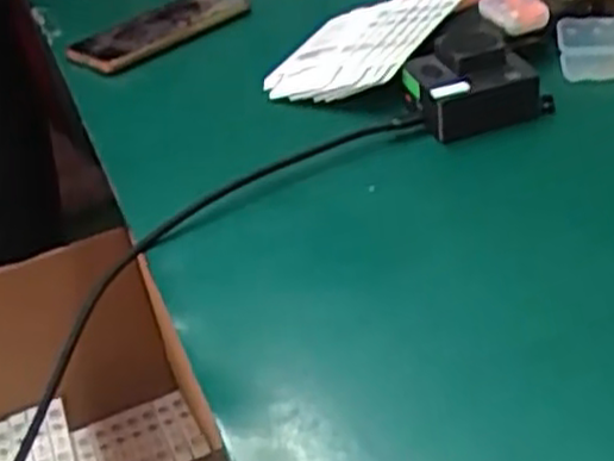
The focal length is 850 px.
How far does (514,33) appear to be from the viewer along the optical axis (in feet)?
1.988

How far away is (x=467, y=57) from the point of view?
1.822 ft

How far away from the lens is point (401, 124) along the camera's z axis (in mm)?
559

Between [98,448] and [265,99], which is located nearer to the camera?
[265,99]

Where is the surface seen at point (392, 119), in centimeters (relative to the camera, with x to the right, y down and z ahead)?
(5.7, -7.4, 56.1)

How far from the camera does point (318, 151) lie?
1.804ft

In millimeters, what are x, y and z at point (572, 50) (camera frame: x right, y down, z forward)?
(196, -133, 612)

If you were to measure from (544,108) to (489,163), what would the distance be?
0.059 metres

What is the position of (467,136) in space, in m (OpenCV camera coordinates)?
(0.106, -0.062, 0.557)

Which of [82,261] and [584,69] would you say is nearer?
[584,69]

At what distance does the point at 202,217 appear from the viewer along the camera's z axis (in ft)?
1.706

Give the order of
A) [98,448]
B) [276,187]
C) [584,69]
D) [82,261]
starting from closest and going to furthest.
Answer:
[276,187] < [584,69] < [82,261] < [98,448]

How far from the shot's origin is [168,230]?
20.37 inches

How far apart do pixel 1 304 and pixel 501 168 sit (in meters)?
0.568

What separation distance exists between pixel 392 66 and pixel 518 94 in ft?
0.287

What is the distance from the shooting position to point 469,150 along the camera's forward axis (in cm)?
55.3

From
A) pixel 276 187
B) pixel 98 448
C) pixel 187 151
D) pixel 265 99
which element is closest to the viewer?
pixel 276 187

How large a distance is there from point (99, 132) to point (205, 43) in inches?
5.42

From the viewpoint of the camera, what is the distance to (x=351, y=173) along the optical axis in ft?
1.786

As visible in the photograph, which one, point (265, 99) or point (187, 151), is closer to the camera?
point (265, 99)

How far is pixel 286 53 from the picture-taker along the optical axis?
2.193 ft

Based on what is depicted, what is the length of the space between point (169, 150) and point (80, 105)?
95 millimetres

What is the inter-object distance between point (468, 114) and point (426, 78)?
4.0 cm
